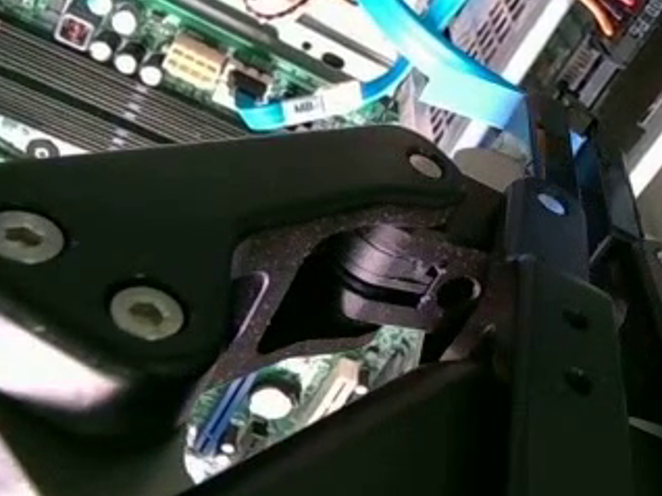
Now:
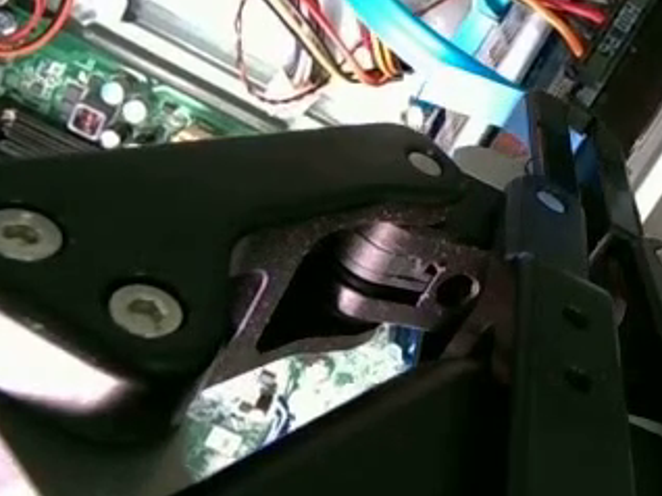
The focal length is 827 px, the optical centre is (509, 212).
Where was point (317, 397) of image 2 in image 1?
hidden
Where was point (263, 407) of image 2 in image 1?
hidden
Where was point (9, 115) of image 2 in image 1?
out of view
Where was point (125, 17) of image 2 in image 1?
out of view
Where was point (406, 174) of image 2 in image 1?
on the gripper
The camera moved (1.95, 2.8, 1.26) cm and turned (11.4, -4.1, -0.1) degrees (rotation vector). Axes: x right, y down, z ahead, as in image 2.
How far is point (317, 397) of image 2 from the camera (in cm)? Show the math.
Match in image 1: hidden, so can't triangulate
Estimated depth ≈ 34.7 cm
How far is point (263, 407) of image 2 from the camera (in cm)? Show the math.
Match in image 1: hidden, so can't triangulate
Estimated depth ≈ 34.6 cm
